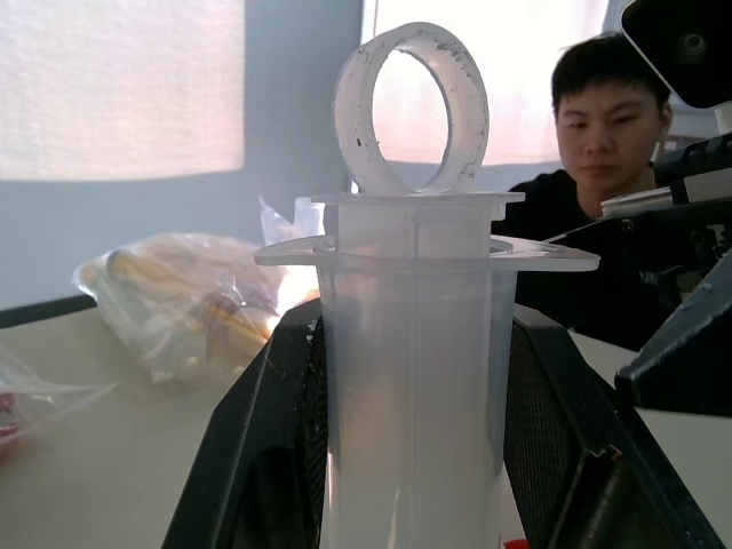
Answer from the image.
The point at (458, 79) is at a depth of 3 in.
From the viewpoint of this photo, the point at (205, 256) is 23 in away.
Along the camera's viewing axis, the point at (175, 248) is 23 in out.
